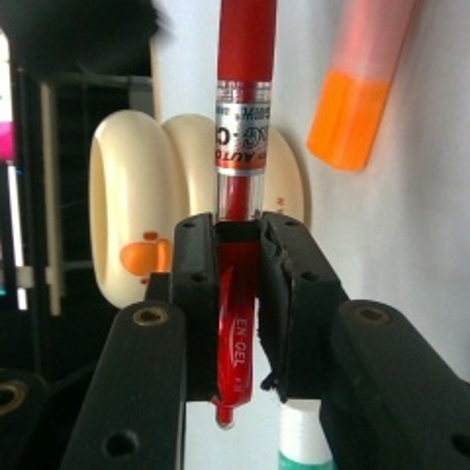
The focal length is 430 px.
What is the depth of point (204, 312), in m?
0.07
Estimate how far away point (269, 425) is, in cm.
26.8
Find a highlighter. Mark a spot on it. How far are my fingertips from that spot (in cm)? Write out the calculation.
Where the fingertips would meet: at (231, 263), depth ≈ 11.4 cm
Highlighter: at (376, 18), depth ≈ 14.8 cm
Forward = object depth − fingertip depth = 14.8 − 11.4 = 3.4 cm
Right of the fingertips ≈ 5.4 cm
Down from the fingertips ≈ -8.3 cm
Total distance = √(forward² + right² + down²) = √(3.4² + 5.4² + (-8.3)²) = 10.5 cm
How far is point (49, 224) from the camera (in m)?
1.19
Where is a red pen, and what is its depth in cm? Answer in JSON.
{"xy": [239, 192], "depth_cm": 9.5}
